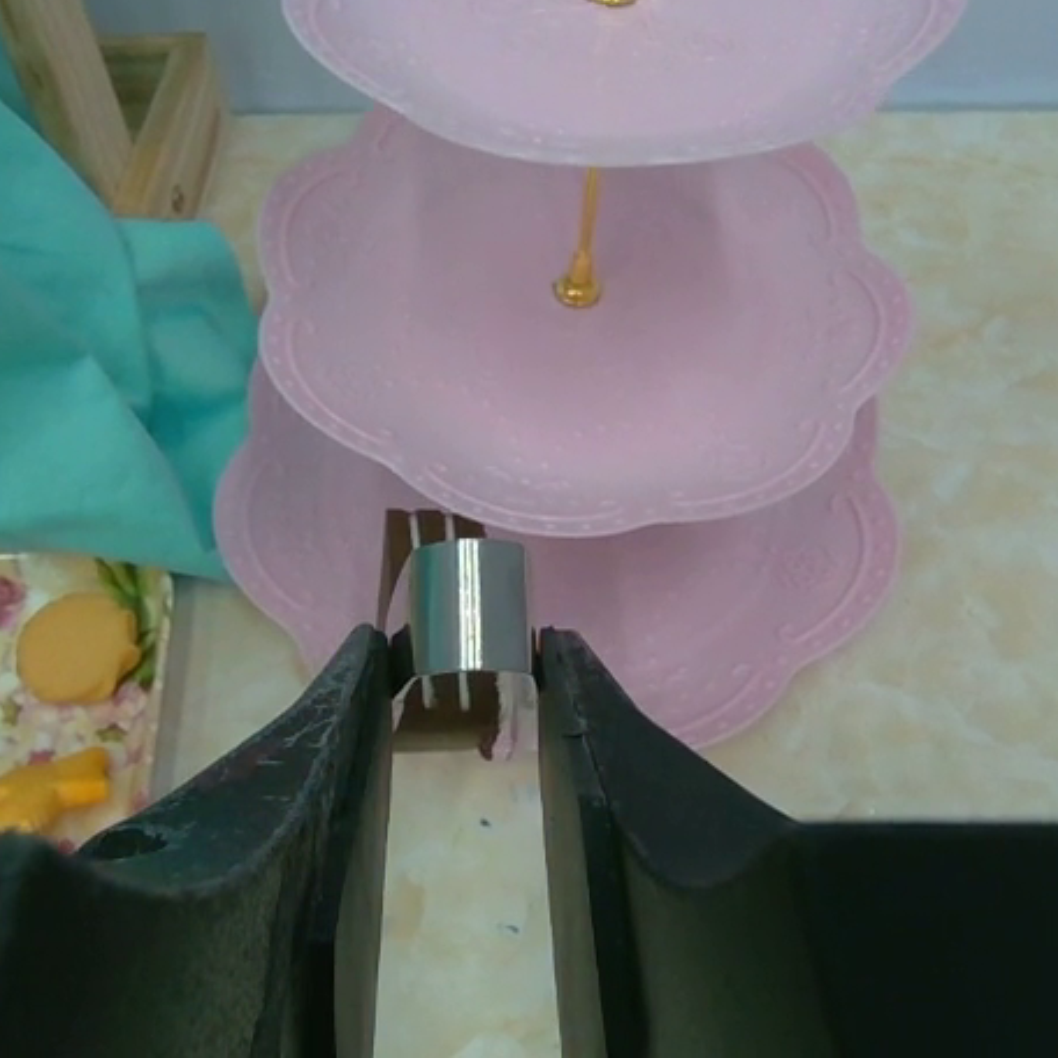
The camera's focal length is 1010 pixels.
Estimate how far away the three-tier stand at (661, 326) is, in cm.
30.5
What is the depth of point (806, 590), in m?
0.365
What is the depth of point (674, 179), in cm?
34.8
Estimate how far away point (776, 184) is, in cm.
34.3
